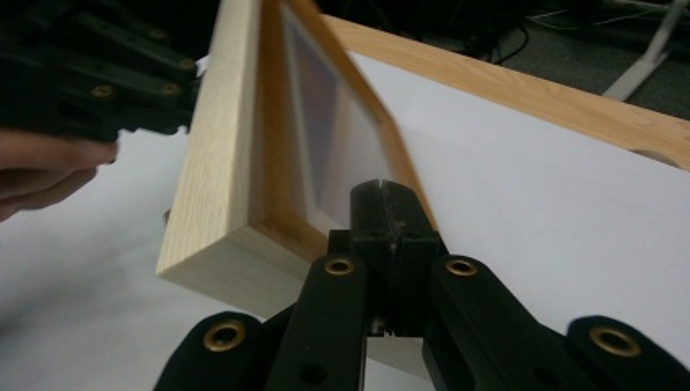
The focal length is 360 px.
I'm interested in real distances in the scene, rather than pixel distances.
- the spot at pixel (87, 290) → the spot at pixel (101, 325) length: 4.1 centimeters
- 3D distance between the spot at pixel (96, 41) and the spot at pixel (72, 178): 7.8 centimeters
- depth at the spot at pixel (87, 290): 28.9 centimeters
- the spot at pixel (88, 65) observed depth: 12.4 centimeters
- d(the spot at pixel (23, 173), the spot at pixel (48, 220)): 24.5 centimeters
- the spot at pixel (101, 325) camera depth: 26.6 centimeters
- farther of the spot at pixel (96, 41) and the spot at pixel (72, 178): the spot at pixel (72, 178)
